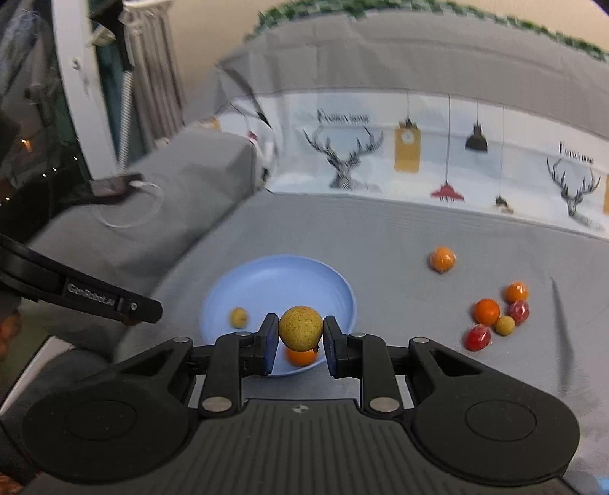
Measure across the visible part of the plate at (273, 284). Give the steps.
Real size: about 19.9 cm
Opposite edges: (203, 302), (352, 291)
Apparent size = sqrt((352 - 203)^2 + (302 - 291)^2) = 149 px
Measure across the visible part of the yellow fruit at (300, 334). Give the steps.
Real size: about 2.3 cm
Opposite edges: (300, 305), (300, 352)
Apparent size = 352 - 305 = 47 px
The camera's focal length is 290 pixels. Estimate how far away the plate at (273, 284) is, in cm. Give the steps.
Depth = focal length * real size / apparent size = 290 * 19.9 / 149 = 38.7 cm
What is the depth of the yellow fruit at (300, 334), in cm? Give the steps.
Depth = focal length * real size / apparent size = 290 * 2.3 / 47 = 14.2 cm
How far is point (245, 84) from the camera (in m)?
0.651
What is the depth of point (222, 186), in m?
0.520
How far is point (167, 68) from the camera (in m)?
0.812
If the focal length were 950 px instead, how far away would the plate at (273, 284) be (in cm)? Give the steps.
Depth = focal length * real size / apparent size = 950 * 19.9 / 149 = 126.9 cm
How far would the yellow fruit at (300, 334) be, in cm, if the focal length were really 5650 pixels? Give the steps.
Depth = focal length * real size / apparent size = 5650 * 2.3 / 47 = 276.5 cm
